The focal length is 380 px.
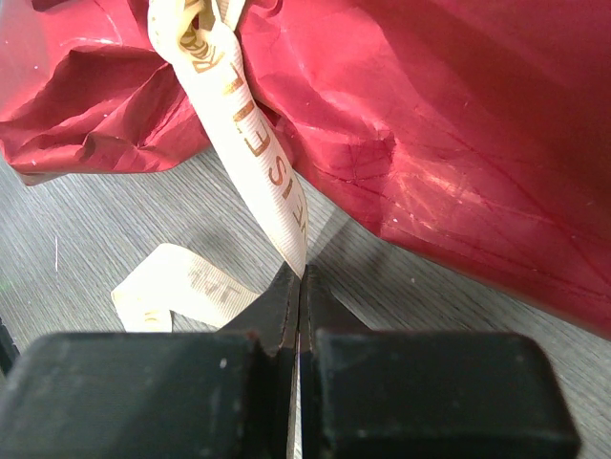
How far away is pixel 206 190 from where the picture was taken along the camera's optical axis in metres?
0.181

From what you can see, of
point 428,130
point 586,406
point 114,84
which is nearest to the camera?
point 428,130

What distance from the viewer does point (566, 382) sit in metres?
0.110

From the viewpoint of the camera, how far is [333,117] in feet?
0.308

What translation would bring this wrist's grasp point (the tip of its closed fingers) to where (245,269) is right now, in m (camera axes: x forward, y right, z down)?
(0.021, -0.025, 0.000)

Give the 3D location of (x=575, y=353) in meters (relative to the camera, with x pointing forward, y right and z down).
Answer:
(0.108, 0.079, 0.036)

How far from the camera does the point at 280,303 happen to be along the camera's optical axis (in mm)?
99

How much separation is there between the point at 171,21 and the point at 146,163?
0.233ft

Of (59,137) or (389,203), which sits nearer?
(389,203)

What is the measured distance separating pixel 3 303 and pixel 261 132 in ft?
1.034

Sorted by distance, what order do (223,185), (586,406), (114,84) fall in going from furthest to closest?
(223,185)
(114,84)
(586,406)

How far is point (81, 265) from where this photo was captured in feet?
0.782

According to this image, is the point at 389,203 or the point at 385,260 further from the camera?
the point at 385,260

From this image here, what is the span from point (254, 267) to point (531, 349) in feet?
0.461

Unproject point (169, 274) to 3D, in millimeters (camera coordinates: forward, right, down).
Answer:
(160, -59, 20)

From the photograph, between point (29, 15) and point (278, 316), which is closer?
point (278, 316)

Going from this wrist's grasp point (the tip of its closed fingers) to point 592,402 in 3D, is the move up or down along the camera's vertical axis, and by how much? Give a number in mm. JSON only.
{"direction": "down", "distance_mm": 32}

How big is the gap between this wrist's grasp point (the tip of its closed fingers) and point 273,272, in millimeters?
17

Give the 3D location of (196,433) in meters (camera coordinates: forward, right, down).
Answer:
(0.029, -0.009, 0.016)

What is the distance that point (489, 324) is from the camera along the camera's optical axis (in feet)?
0.393

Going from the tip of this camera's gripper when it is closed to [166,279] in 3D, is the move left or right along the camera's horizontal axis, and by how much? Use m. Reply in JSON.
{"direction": "left", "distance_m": 0.058}

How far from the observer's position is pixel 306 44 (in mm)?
90

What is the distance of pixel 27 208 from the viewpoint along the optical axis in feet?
0.894

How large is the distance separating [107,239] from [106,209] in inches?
0.70

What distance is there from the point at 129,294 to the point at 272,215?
0.117 metres

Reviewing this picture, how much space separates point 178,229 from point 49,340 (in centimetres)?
16.3

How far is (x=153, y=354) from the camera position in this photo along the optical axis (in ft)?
0.109
